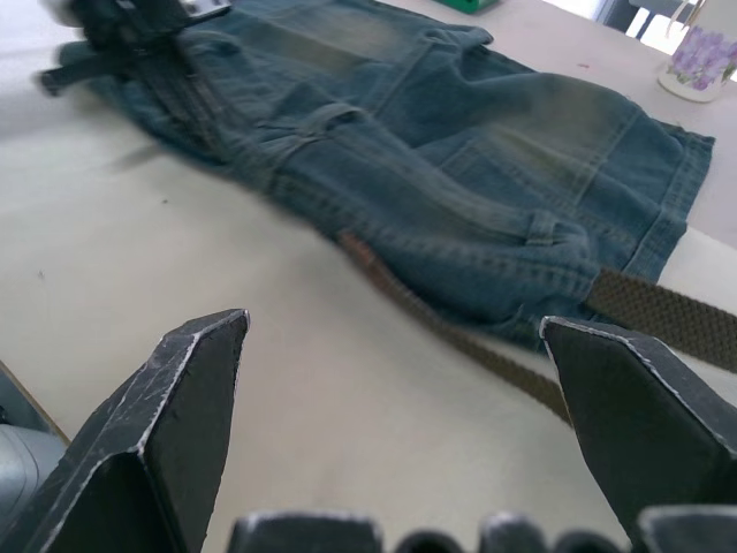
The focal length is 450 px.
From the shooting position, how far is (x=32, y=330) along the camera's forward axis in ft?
0.658

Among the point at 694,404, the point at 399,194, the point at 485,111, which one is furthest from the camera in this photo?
the point at 485,111

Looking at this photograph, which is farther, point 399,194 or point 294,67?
point 294,67

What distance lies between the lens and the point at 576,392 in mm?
91

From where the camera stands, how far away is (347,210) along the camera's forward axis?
26.3 centimetres

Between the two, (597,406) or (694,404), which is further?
(597,406)

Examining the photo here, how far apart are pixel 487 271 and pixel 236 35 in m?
0.327

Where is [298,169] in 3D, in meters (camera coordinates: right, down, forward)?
(-0.042, -0.064, 0.273)

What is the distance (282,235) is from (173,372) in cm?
19.6

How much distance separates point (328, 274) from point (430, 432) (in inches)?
3.83

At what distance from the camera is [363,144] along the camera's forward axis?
289mm

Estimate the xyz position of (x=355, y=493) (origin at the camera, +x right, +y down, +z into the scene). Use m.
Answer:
(-0.005, 0.085, 0.177)

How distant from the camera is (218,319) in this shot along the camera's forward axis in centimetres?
8.9

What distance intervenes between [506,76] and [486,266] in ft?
0.840

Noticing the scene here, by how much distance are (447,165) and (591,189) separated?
0.349 ft

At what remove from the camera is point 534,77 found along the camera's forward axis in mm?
410

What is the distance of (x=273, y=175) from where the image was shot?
27.2 centimetres

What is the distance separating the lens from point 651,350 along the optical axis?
0.074m

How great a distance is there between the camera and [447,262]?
0.242 meters

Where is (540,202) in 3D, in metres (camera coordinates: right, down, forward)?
(0.117, -0.050, 0.307)

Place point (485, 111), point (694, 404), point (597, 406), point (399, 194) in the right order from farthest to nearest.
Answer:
point (485, 111), point (399, 194), point (597, 406), point (694, 404)

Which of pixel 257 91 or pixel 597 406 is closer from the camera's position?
pixel 597 406

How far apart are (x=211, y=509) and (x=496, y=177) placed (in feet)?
0.953
